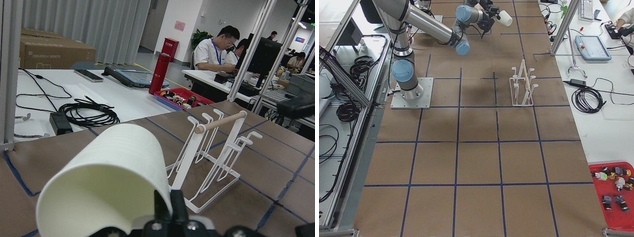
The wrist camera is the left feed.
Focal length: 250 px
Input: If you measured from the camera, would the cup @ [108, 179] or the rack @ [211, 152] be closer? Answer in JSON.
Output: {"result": "cup"}
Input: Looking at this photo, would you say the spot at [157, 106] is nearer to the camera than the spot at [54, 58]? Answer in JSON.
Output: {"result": true}
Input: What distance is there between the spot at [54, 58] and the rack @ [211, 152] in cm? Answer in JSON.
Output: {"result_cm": 255.0}
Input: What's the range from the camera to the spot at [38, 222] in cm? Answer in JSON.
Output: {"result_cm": 14.8}
